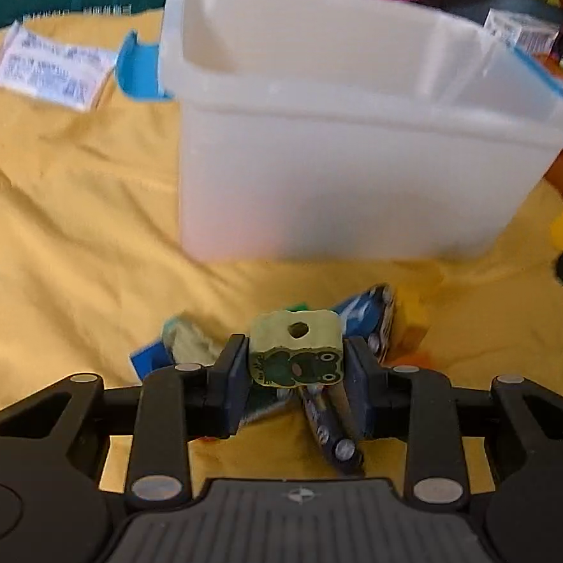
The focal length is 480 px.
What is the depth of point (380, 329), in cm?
27.1
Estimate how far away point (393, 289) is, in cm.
31.5
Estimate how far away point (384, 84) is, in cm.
40.5
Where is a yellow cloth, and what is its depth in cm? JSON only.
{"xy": [10, 233], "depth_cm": 26.9}
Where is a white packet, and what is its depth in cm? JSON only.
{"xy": [48, 71], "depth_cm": 38.2}
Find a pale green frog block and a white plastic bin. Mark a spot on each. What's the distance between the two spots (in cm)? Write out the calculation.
Pale green frog block: pixel (296, 348), depth ≈ 13.5 cm
White plastic bin: pixel (347, 144), depth ≈ 24.6 cm
Gap across the image ≈ 8.6 cm
Depth gap = 24.6 − 13.5 = 11.1 cm
Total distance = √(gap across the image² + depth gap²) = √(8.6² + 11.1²) = 14.0 cm
